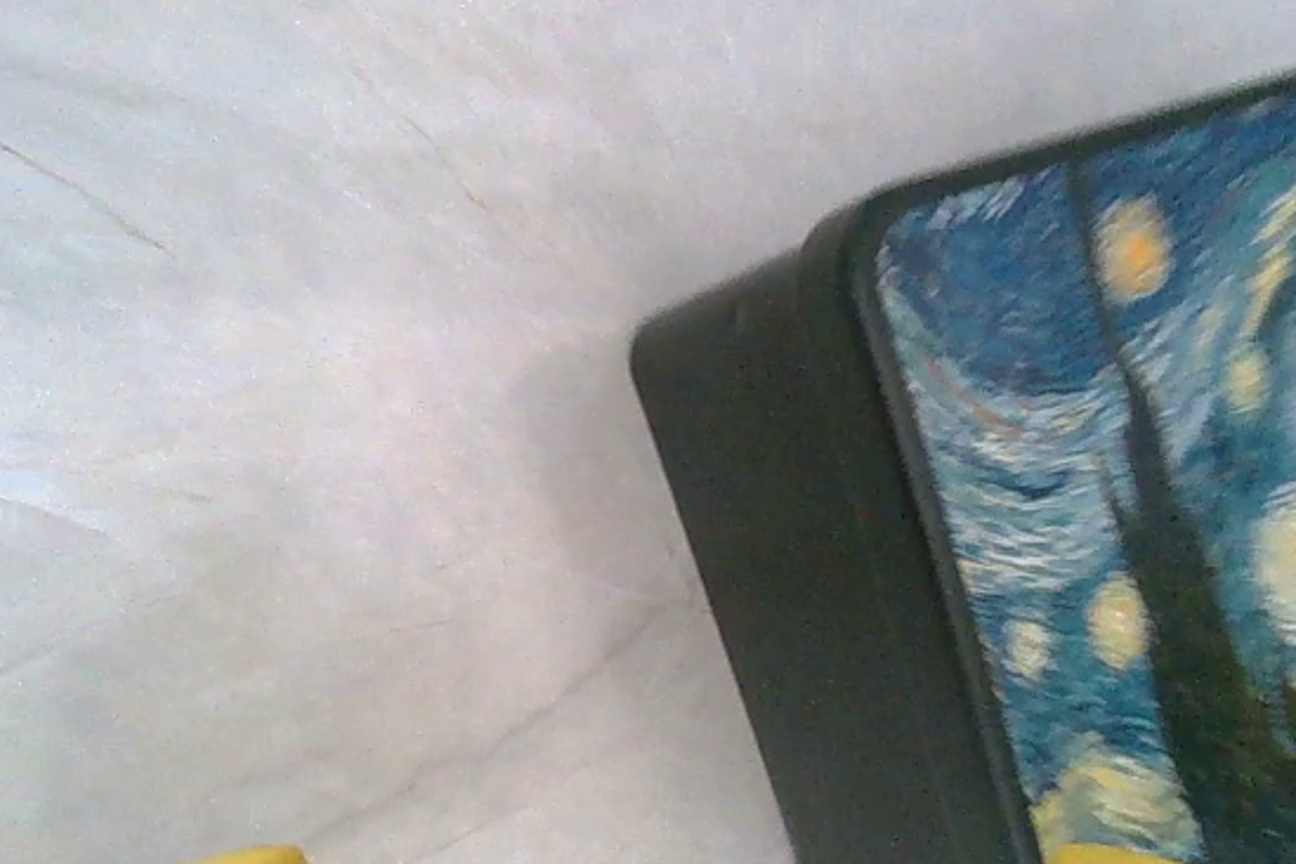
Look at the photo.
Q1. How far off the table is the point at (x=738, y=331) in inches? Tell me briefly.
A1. It's 1.9 inches up.

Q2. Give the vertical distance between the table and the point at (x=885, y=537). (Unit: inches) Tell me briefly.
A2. Its height is 3.0 inches.

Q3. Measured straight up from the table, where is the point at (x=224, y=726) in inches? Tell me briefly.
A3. Its height is 0.0 inches.

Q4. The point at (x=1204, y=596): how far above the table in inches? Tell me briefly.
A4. It's 3.4 inches up.

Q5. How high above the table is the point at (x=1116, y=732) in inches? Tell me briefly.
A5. It's 3.4 inches up.

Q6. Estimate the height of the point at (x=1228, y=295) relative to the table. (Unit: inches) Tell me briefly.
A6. It's 3.4 inches up.

